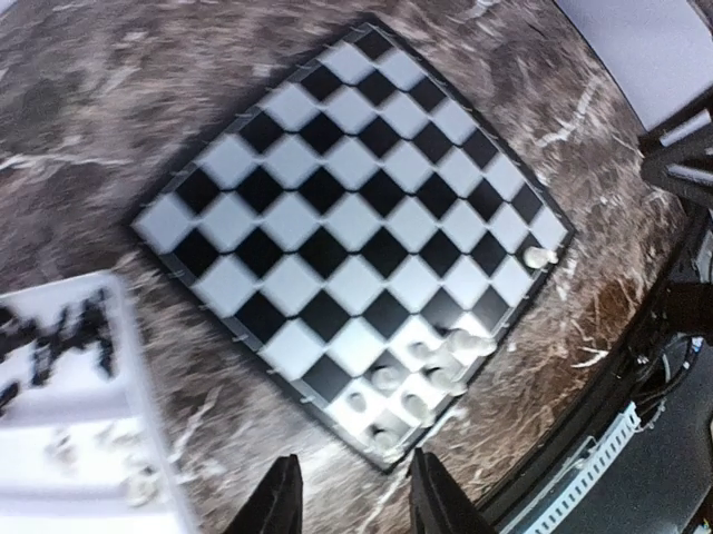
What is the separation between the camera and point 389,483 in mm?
288

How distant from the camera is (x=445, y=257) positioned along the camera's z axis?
290 mm

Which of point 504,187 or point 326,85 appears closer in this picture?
point 326,85

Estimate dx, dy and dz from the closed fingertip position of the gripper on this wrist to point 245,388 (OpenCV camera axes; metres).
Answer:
(-0.079, 0.037, 0.179)

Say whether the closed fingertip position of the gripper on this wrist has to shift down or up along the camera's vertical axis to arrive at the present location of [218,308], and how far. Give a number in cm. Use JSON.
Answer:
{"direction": "up", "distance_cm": 2.6}

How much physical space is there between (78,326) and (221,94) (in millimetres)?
217

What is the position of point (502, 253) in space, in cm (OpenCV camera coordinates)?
(13.0, -1.3, 30.1)

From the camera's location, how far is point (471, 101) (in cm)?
32.3

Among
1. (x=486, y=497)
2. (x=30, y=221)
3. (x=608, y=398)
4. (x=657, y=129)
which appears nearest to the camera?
(x=657, y=129)

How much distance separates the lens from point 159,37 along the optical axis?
0.888 ft

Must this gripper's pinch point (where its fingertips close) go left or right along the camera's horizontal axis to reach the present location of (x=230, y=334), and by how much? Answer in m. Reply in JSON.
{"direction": "left", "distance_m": 0.084}

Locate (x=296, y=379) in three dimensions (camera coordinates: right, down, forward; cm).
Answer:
(-3.6, 8.0, 26.4)

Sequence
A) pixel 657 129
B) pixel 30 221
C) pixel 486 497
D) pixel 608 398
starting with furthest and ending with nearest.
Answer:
pixel 608 398, pixel 486 497, pixel 30 221, pixel 657 129

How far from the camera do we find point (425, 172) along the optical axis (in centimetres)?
29.1

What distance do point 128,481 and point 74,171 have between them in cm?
25.7

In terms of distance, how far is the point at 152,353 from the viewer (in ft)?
0.850

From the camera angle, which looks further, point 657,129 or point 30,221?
point 30,221

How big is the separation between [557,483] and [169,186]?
0.458 metres

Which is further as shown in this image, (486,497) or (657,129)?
(486,497)

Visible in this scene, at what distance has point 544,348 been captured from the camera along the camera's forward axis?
0.323m

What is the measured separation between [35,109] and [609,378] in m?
0.637

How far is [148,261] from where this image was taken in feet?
0.857

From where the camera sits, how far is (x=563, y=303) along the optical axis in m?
0.330

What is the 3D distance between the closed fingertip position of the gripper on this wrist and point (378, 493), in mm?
238

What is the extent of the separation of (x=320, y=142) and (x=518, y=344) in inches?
9.54

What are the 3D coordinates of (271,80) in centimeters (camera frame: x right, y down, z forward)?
(-6.3, -15.6, 28.8)

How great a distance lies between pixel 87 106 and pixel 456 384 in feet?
1.270
